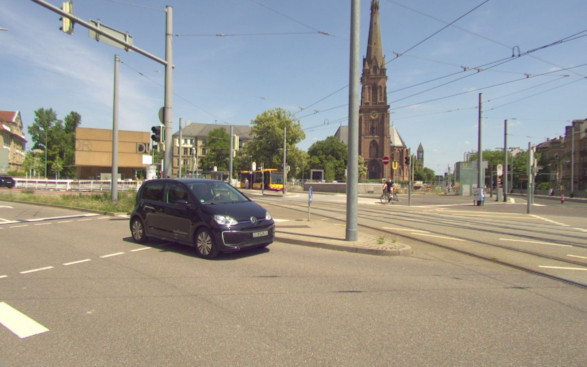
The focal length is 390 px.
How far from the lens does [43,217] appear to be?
13.5m

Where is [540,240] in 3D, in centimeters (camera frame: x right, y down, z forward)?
(615, 137, 1016)

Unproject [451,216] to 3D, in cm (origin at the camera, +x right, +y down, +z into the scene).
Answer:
(686, 140, 1744)

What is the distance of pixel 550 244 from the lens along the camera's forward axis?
9313mm

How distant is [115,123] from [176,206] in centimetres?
1267

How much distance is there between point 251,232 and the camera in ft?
25.5

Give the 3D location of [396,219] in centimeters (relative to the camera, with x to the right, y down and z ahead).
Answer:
(396, 135, 1538)

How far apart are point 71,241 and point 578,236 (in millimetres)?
13029

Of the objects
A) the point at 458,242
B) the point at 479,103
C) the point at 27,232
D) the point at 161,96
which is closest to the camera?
the point at 458,242

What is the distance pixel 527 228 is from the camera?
42.0ft

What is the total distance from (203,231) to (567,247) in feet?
25.6

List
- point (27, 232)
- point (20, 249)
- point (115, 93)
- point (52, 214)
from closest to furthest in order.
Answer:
1. point (20, 249)
2. point (27, 232)
3. point (52, 214)
4. point (115, 93)

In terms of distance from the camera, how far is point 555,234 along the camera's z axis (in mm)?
11257

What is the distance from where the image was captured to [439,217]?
667 inches

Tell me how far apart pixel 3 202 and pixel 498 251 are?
78.9 feet

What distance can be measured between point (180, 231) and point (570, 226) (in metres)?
13.0

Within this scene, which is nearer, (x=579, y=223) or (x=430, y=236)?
(x=430, y=236)

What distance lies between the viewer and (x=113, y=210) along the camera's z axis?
14619 millimetres

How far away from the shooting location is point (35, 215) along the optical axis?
1430 centimetres

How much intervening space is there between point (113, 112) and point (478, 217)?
1711cm

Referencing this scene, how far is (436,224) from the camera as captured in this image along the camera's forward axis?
13709mm

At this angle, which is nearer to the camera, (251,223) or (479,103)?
(251,223)

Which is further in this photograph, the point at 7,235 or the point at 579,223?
the point at 579,223
